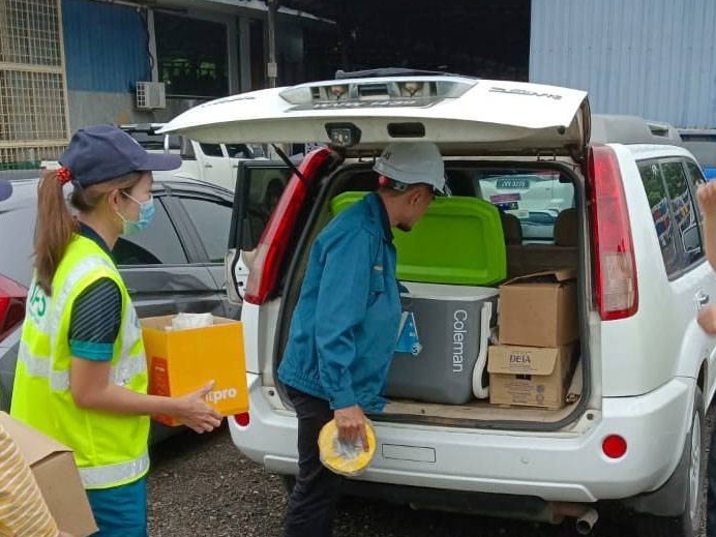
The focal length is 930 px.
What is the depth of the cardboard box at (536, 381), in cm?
365.2
